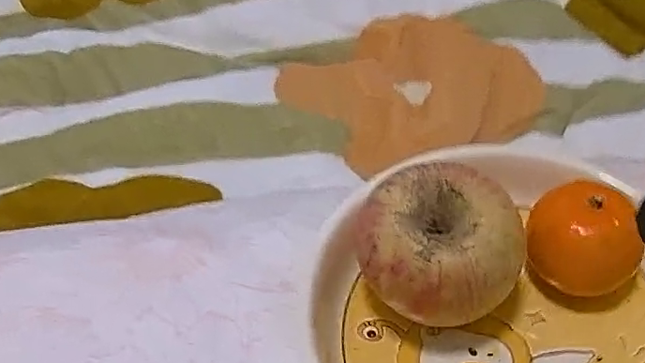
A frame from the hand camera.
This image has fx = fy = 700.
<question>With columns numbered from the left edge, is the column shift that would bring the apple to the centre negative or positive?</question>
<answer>negative</answer>
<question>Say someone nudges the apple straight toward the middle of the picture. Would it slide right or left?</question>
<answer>left</answer>
